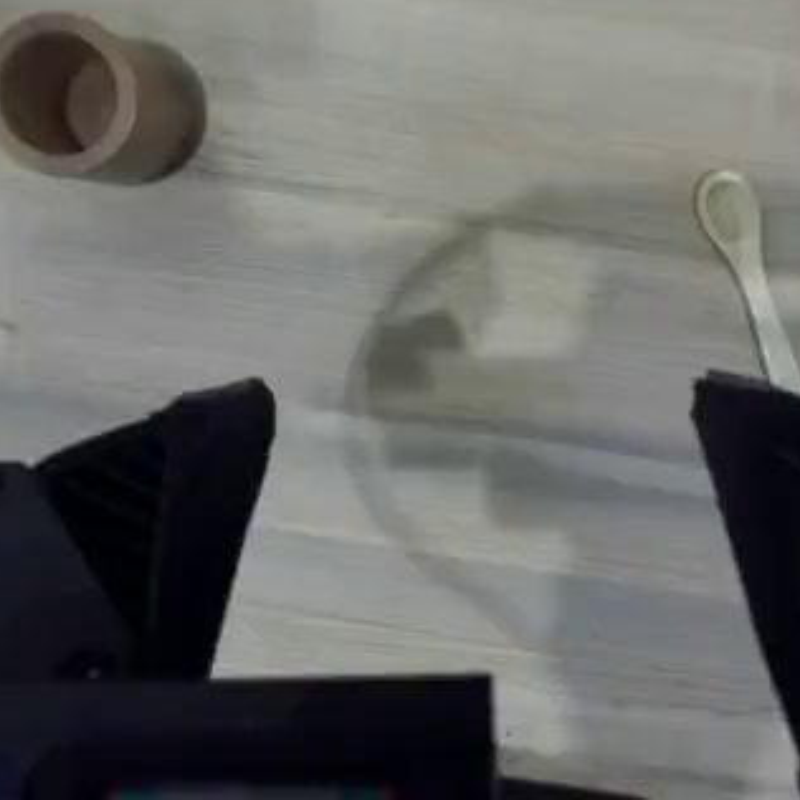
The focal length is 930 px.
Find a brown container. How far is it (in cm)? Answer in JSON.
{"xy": [92, 92], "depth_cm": 39.3}
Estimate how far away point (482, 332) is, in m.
0.399
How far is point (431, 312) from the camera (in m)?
0.398
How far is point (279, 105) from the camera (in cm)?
38.9
